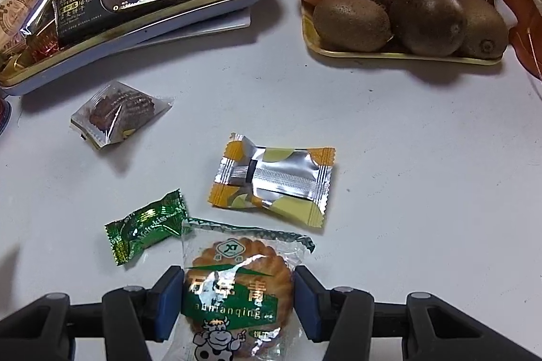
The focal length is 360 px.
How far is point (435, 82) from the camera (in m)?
0.25
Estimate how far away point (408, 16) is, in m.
0.22
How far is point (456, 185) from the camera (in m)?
0.21
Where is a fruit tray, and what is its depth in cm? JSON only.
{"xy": [313, 41], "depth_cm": 28.1}
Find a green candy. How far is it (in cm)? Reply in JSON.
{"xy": [154, 221], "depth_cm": 22.8}
